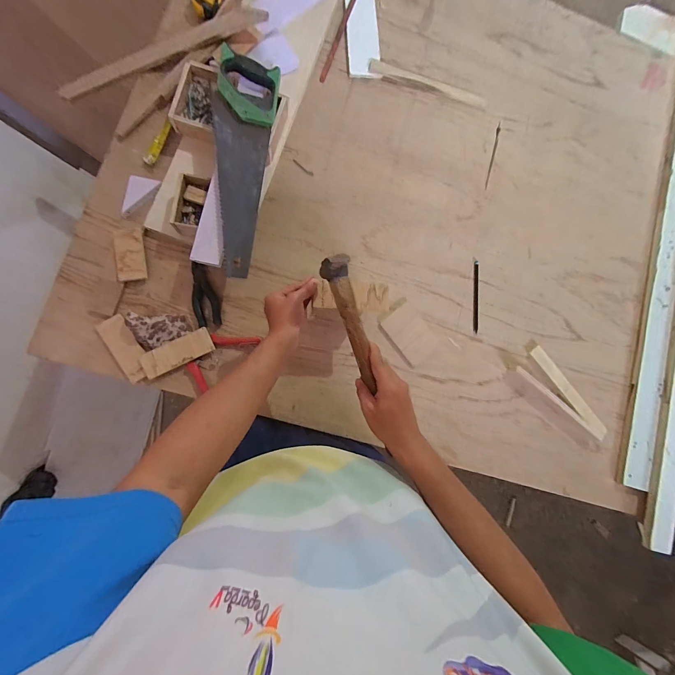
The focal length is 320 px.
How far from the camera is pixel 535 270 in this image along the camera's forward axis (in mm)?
758

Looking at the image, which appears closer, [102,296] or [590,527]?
[102,296]

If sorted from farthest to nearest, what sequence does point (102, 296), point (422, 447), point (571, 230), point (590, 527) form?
point (590, 527) > point (571, 230) > point (102, 296) > point (422, 447)

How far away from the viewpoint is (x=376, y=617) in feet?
0.712

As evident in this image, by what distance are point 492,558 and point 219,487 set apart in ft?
1.101

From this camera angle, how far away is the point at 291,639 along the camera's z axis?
0.184m

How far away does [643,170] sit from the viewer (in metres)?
0.819

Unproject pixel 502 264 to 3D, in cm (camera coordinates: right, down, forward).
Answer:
(38.6, -17.1, 75.2)

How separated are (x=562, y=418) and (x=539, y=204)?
0.510m

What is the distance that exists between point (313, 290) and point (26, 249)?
0.927 meters

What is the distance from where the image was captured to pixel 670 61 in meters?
0.874

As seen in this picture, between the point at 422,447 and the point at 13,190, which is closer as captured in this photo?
the point at 422,447

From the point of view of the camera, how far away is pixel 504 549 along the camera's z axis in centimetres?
37.6

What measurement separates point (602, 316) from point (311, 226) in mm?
733

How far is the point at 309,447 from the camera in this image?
47.0 centimetres

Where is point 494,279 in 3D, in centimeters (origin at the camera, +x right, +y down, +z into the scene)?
(36.5, -13.5, 74.6)

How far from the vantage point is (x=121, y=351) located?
0.608m

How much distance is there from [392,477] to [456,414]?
328mm

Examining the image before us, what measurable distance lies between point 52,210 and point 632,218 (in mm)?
1588

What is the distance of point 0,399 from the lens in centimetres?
90.8

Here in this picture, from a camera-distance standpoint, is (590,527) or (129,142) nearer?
(129,142)

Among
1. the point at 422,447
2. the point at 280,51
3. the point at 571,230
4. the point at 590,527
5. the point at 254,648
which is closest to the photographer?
the point at 254,648

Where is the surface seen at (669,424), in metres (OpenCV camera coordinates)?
(0.749, 0.197, 0.722)
